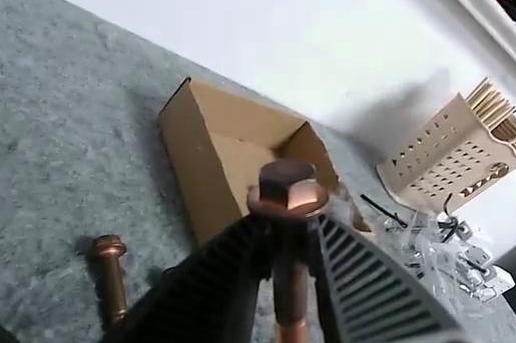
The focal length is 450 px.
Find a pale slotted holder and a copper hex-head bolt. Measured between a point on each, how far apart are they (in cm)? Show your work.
Pale slotted holder: pixel (475, 141), depth ~ 58.9 cm
Copper hex-head bolt: pixel (109, 248), depth ~ 25.0 cm
Offset in the image plane ~ 33.8 cm
Depth offset = 58.9 - 25.0 = 33.9 cm
Straight-line distance = sqrt(offset in the image plane**2 + depth offset**2) = sqrt(33.8**2 + 33.9**2) = 47.9 cm
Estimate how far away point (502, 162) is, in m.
0.638
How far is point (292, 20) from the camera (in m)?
0.509
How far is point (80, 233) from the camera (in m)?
0.259
